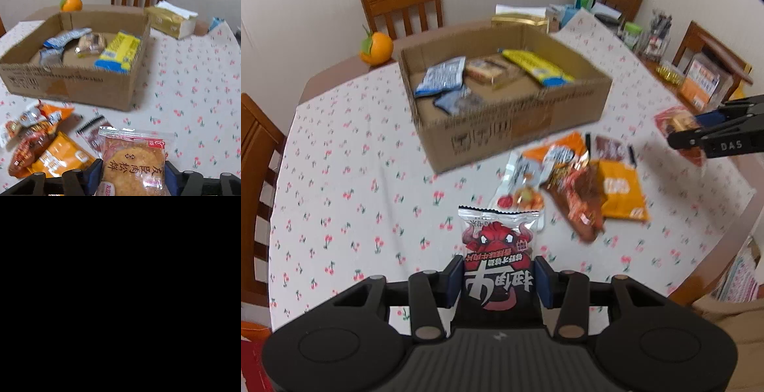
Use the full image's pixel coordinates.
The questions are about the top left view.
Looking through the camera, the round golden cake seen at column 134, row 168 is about 12.0 cm away.
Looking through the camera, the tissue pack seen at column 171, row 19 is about 42.2 cm away.
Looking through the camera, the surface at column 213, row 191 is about 7.3 cm away.
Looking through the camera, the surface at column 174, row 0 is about 109.5 cm away.
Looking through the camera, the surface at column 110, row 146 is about 13.7 cm away.
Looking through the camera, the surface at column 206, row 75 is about 35.0 cm away.
